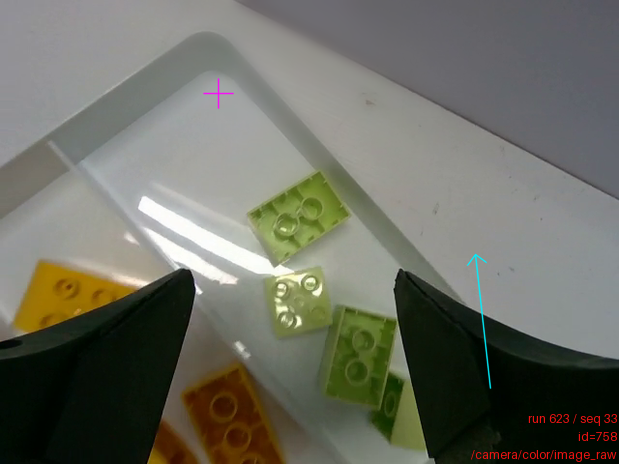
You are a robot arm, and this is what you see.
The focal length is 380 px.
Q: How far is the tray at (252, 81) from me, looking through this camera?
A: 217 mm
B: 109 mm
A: A: 217 mm
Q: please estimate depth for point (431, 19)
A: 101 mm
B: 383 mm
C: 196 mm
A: C: 196 mm
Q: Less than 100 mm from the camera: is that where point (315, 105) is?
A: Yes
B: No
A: B: No
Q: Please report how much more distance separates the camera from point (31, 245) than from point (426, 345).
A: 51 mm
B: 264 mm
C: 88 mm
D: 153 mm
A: C: 88 mm
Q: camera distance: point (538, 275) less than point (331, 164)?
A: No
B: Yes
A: A: No
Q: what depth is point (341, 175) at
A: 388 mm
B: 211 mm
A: B: 211 mm
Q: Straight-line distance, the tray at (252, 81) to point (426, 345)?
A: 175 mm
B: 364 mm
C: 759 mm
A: A: 175 mm
